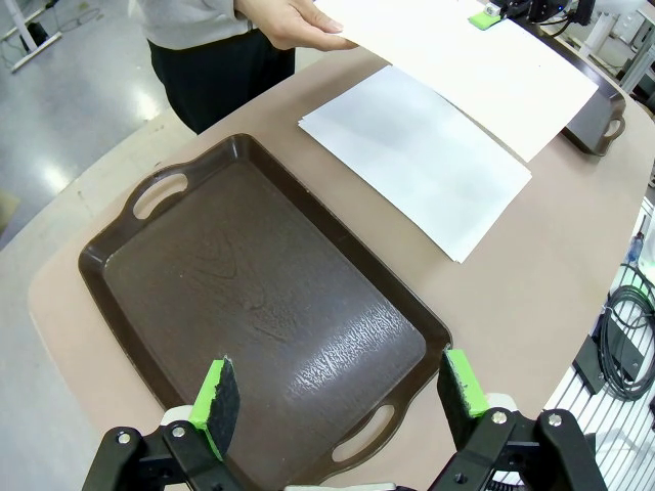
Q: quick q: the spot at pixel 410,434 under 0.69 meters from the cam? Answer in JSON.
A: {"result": true}
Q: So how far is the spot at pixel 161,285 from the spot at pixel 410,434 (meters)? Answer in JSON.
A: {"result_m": 0.338}
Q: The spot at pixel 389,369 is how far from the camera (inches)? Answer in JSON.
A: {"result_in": 15.4}
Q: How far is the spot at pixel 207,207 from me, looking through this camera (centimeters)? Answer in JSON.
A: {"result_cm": 45.5}
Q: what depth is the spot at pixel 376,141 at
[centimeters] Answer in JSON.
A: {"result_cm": 51.0}
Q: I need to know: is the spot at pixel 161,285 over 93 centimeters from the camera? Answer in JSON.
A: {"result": false}
